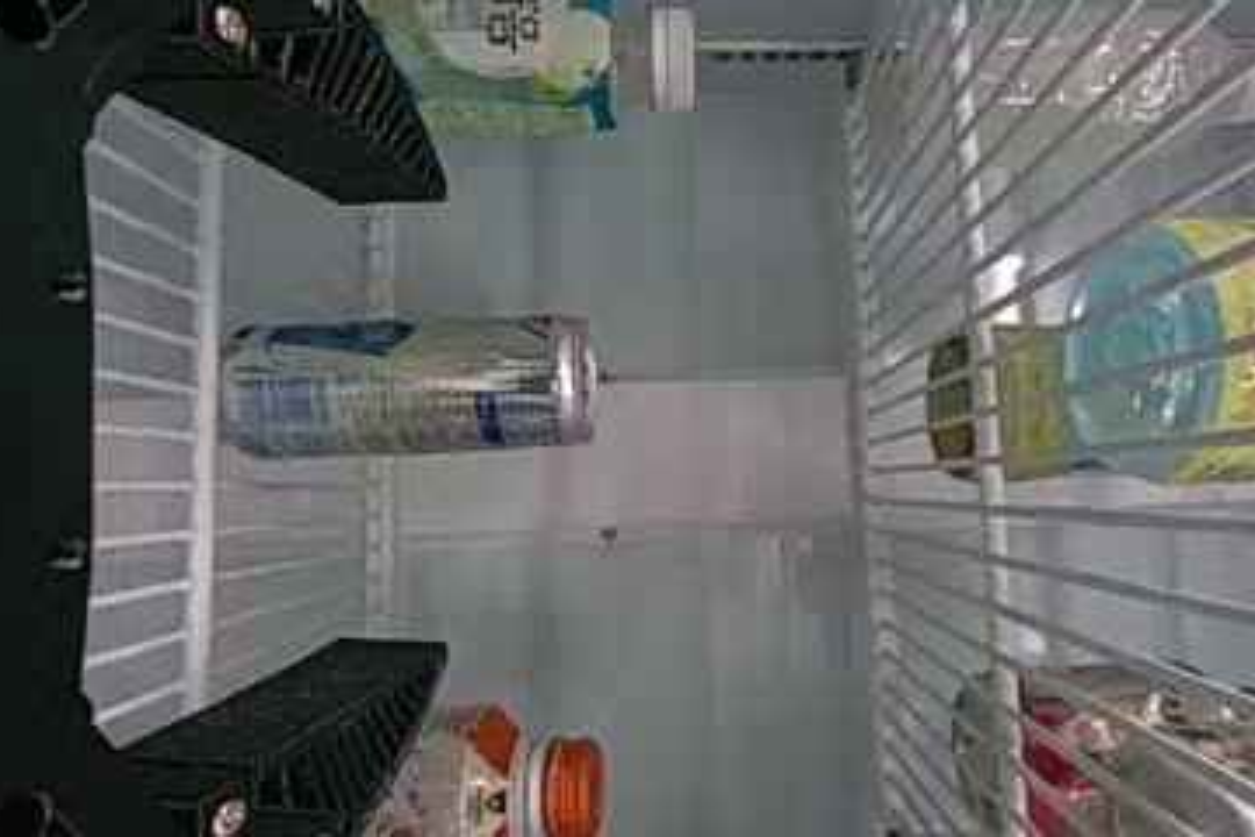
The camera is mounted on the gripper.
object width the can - 50 mm
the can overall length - 134 mm
